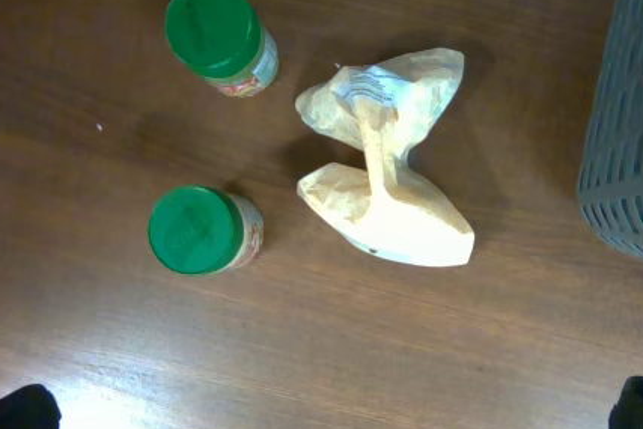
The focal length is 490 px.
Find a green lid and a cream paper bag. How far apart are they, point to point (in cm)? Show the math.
Green lid: pixel (213, 26), depth ≈ 35.3 cm
Cream paper bag: pixel (377, 109), depth ≈ 36.3 cm
Difference across the image ≈ 13.2 cm
Depth difference = 36.3 − 35.3 = 1.0 cm
Distance = √(difference across the image² + depth difference²) = √(13.2² + 1.0²) = 13.2 cm
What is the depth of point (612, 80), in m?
0.33
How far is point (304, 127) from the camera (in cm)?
43.2
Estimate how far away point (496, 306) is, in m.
0.42
